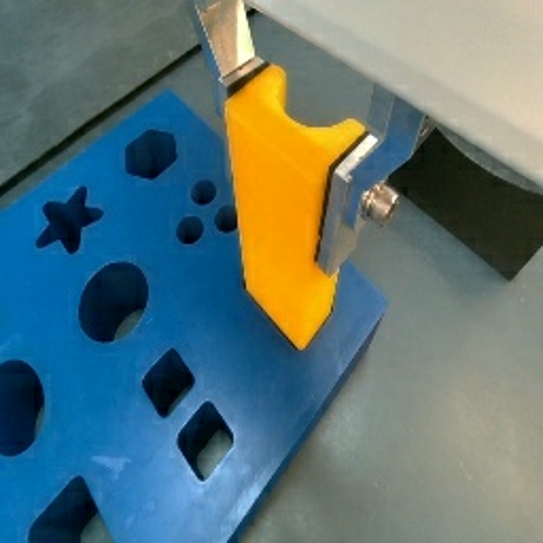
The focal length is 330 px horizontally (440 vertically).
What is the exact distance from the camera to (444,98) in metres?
0.064

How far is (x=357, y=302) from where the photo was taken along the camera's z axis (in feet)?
0.652

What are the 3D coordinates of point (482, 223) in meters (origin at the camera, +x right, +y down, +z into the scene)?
(0.167, -0.029, 0.253)

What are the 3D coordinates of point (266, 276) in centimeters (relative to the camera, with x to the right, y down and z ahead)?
(0.1, 0.1, 17.0)

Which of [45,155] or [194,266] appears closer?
[194,266]

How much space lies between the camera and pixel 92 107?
1.105ft

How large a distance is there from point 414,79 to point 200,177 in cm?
19.4

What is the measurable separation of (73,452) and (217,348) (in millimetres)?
83

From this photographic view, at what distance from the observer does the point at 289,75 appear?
1.211 feet

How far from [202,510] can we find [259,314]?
0.082 m

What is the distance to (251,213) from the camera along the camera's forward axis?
0.491 ft

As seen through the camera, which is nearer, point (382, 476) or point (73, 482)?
point (73, 482)

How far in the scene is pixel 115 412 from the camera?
0.176m

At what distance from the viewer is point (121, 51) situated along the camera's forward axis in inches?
13.63

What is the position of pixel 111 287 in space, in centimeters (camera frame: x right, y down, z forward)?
(-10.5, 0.7, 22.6)

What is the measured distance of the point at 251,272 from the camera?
0.180 meters

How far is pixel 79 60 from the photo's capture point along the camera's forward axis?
1.070ft

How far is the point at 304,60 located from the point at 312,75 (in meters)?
0.023

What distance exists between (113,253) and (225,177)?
3.41 inches

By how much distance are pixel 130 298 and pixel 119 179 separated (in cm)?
6.6

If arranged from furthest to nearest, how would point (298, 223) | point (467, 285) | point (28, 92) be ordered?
point (28, 92), point (467, 285), point (298, 223)

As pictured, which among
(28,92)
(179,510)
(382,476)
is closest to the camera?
(179,510)
